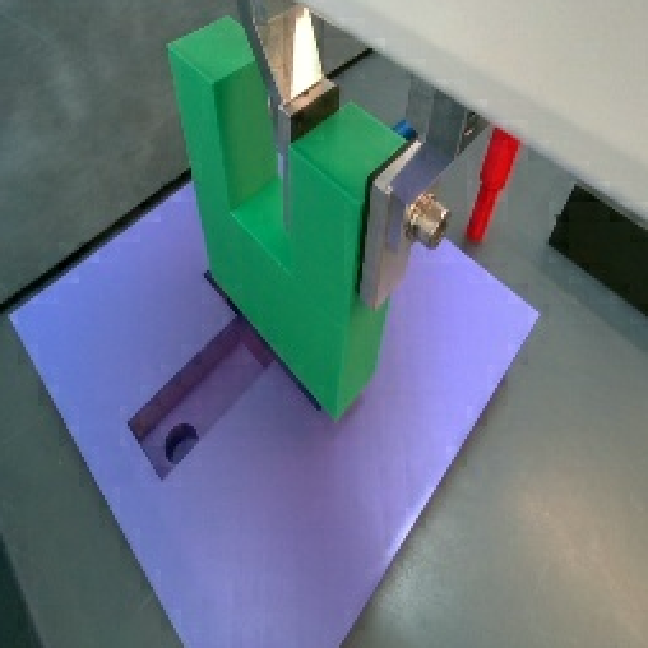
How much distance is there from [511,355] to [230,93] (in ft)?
0.60

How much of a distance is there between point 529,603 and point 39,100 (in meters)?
0.43

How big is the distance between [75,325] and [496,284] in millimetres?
260

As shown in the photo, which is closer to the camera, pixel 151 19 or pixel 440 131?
pixel 440 131

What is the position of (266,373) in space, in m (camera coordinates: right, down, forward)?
(-0.032, 0.021, 0.223)

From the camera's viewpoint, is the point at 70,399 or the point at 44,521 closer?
the point at 70,399

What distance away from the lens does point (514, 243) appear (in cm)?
35.1

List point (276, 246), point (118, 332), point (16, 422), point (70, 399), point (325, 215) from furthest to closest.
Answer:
point (16, 422)
point (118, 332)
point (70, 399)
point (276, 246)
point (325, 215)

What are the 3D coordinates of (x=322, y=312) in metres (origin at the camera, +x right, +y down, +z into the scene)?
(-0.001, -0.003, 0.160)

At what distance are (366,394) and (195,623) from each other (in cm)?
11.5

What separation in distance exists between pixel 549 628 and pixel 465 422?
9.7 cm

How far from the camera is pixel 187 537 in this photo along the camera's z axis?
182 millimetres

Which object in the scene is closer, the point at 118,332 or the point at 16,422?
the point at 118,332

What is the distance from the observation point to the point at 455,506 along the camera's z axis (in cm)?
24.5

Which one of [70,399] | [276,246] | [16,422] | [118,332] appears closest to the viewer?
[276,246]

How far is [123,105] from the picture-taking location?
1.118 ft

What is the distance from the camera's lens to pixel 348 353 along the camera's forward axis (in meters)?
0.17

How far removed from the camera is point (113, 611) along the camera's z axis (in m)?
0.21

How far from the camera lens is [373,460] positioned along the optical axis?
0.20 m

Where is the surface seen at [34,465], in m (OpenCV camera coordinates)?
(-0.186, 0.068, 0.250)

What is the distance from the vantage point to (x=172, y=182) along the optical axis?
37.2cm

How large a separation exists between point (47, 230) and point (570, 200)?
0.42 metres

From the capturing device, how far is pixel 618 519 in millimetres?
244
